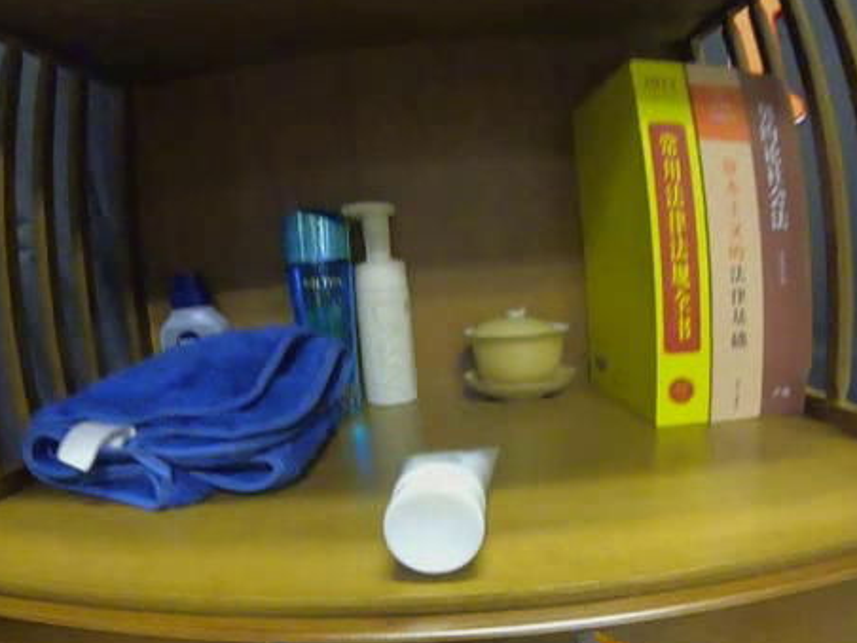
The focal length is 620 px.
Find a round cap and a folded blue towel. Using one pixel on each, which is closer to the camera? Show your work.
Round cap: at (438, 507), depth ≈ 23.8 cm
Folded blue towel: at (192, 418), depth ≈ 34.4 cm
Compare the depths: 23.8 < 34.4
Answer: round cap
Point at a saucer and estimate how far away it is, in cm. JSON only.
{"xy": [520, 391], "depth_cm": 51.8}
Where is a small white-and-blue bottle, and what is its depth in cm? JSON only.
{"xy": [190, 313], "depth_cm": 53.9}
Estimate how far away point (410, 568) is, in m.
0.25
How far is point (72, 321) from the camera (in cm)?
46.0
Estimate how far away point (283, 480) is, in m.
0.35
